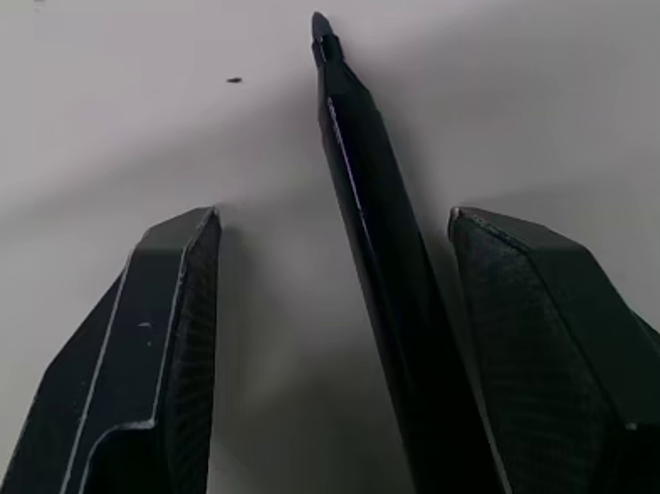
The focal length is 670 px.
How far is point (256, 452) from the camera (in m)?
0.093
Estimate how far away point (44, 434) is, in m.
0.061
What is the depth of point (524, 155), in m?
0.112
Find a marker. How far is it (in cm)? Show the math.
Pixel: (356, 135)
Endpoints: (373, 326), (445, 303)
Size in the image = √((445 - 373)² + (326 - 303)²) = 76 px
Real size ≈ 1.1 cm
Distance from the camera = focal length × real size / size in the image = 670 × 1.1 / 76 = 9.7 cm
